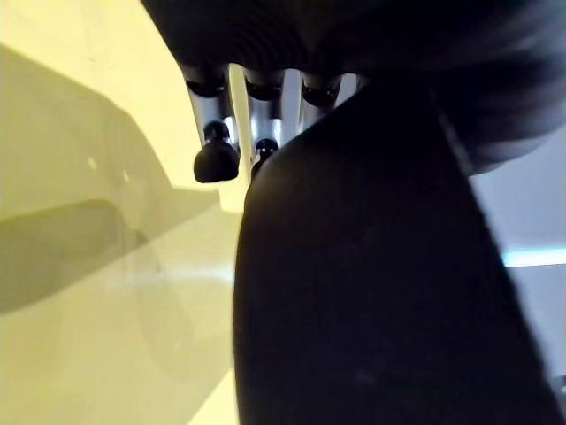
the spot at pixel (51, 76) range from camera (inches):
3.6
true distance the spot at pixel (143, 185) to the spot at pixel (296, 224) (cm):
10.1
